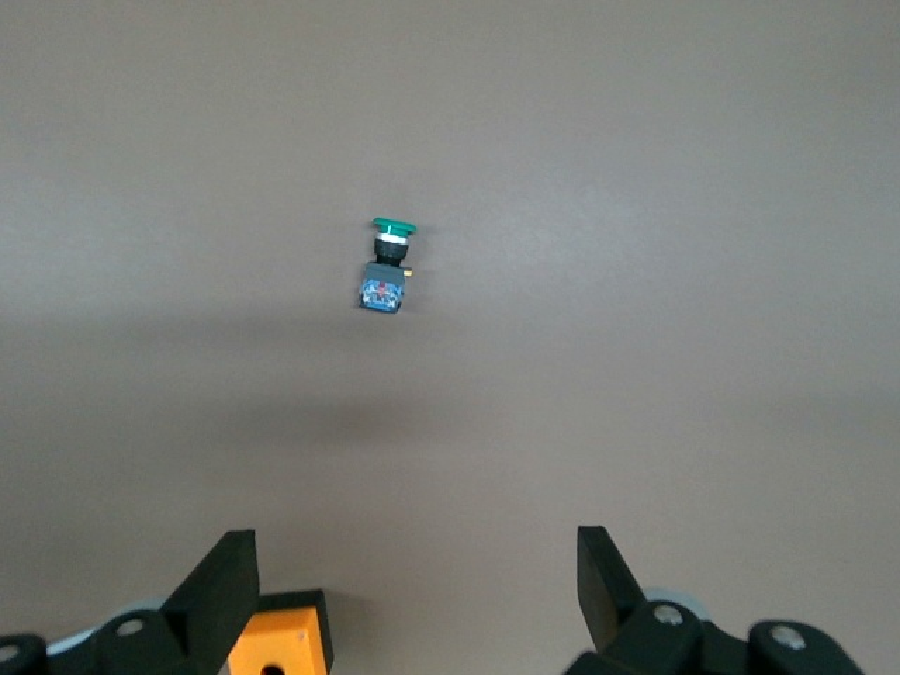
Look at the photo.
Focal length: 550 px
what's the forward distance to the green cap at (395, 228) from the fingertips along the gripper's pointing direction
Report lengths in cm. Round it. roughly 31 centimeters
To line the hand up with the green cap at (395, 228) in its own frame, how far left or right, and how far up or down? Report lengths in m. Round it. 0.03 meters left and 0.12 meters up
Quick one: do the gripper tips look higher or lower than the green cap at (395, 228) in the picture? lower
